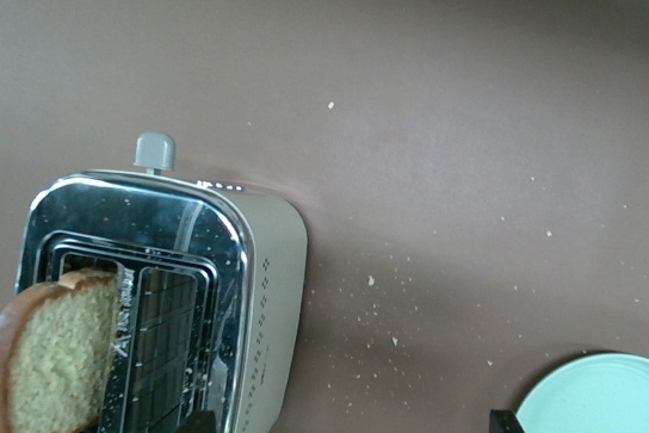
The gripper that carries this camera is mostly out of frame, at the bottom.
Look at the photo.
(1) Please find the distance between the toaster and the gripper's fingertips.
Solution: 16.4 centimeters.
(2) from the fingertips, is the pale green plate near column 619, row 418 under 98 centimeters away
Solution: Yep.
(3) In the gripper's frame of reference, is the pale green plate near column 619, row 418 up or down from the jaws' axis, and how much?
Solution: Down by 13.6 centimeters.
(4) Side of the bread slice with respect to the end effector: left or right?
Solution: Left.
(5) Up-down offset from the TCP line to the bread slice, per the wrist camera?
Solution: Up by 0.3 centimeters.
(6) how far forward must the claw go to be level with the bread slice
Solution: 10.8 centimeters.
